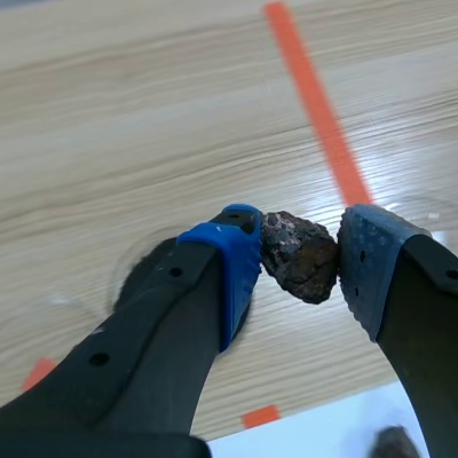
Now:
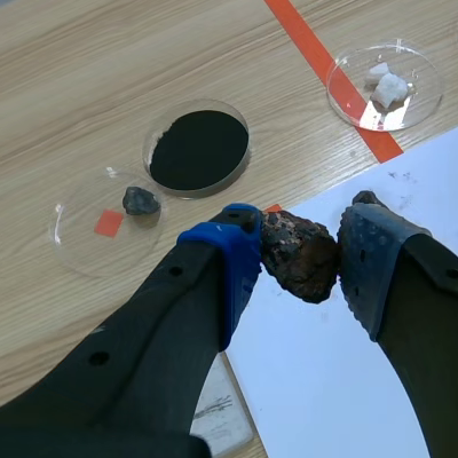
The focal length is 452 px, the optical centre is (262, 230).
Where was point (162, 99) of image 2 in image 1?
[148, 204]
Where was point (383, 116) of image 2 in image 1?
hidden
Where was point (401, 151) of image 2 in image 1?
hidden
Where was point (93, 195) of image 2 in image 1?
[31, 329]
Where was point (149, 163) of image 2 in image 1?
[115, 298]
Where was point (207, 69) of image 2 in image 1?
[214, 175]
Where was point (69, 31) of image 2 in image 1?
[49, 74]
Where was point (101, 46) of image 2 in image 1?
[85, 106]
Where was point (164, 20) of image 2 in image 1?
[171, 90]
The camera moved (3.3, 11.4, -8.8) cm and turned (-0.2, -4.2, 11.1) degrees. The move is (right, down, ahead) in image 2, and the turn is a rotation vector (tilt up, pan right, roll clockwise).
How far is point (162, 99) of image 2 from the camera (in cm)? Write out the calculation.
Match in image 1: (148, 204)
Lens distortion: small
With the camera's turn undone = (148, 204) rotated by (0.2, 4.2, -11.1) degrees = (179, 222)
Shift in y = 222 - 99 = 123 px
Pixels from centre = 222 - 230 = -8 px
Depth = (focal length * move down - pixels from centre * move ahead) / shift = (452 * 11.4 - (-8) * (-8.8)) / 123 = (5152.8 - 70.4) / 123 = 5082.4 / 123 = 41.3 cm
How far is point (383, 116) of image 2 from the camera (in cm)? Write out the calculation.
Match in image 1: hidden, so can't triangulate
Depth: about 35.7 cm
